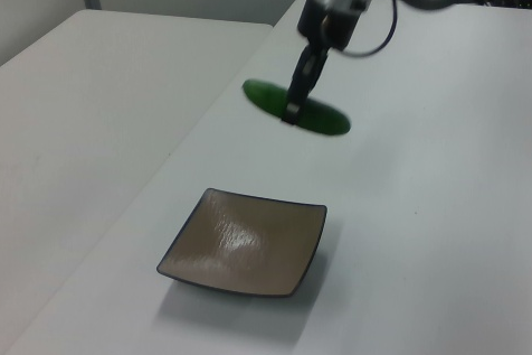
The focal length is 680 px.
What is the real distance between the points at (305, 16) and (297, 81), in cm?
8.6
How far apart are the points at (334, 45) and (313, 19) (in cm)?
4.4
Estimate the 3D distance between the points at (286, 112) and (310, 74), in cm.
8.7
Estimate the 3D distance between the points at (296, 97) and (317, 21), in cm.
10.6
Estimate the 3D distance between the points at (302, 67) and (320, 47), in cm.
3.9
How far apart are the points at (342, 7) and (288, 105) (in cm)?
16.0
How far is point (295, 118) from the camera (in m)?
0.973
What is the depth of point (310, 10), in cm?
89.6
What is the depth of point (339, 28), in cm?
89.2
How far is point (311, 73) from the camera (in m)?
0.895
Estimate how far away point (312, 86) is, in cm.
94.2
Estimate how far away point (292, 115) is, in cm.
96.5
